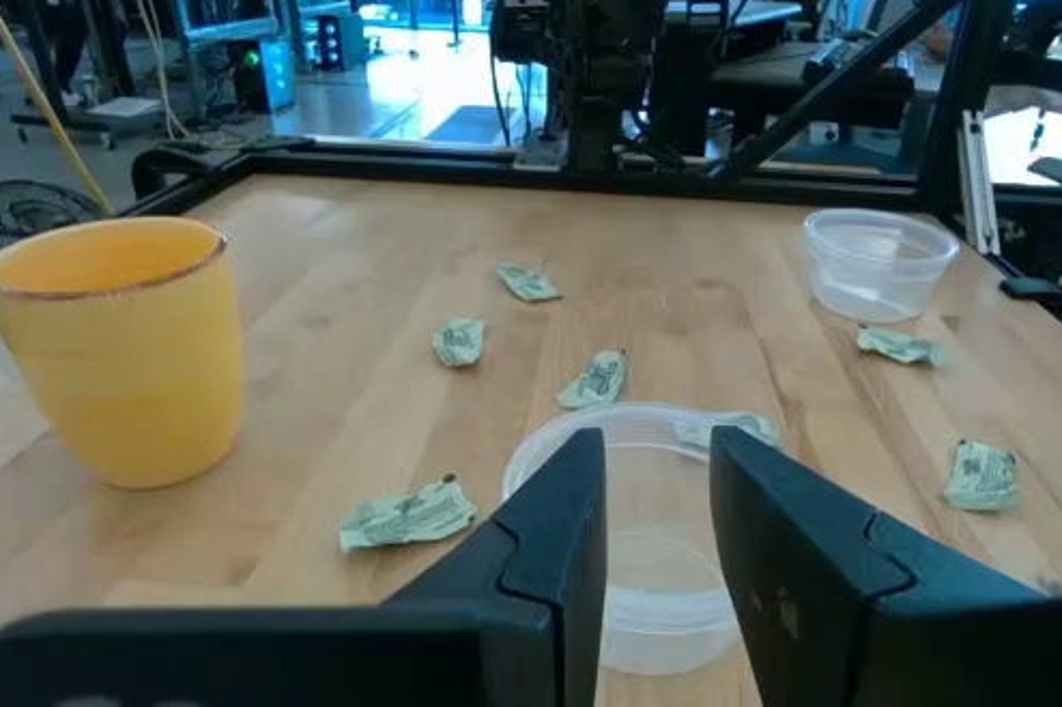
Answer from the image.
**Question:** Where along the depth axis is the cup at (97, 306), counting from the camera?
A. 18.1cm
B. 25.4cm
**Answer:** B. 25.4cm

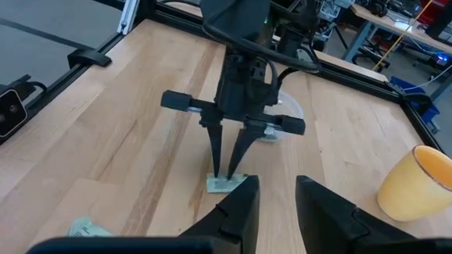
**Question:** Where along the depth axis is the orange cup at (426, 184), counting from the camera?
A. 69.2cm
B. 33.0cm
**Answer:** B. 33.0cm

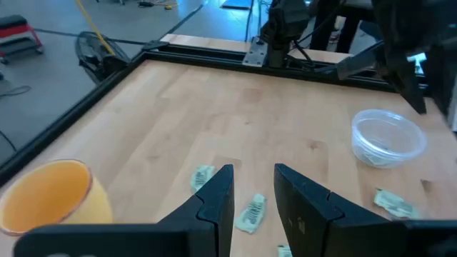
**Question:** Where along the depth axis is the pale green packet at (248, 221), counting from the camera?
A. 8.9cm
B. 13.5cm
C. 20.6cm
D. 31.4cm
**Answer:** D. 31.4cm

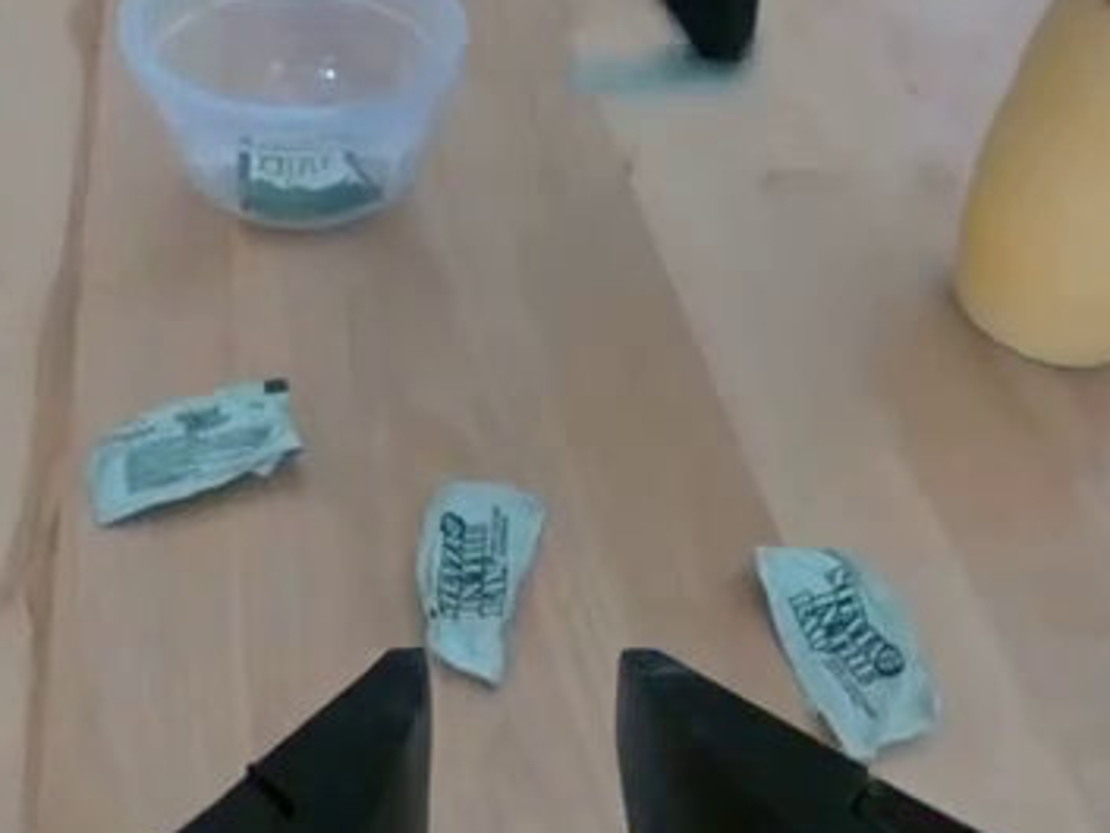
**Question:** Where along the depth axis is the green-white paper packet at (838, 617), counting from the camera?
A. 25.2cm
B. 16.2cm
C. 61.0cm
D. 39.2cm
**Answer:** A. 25.2cm

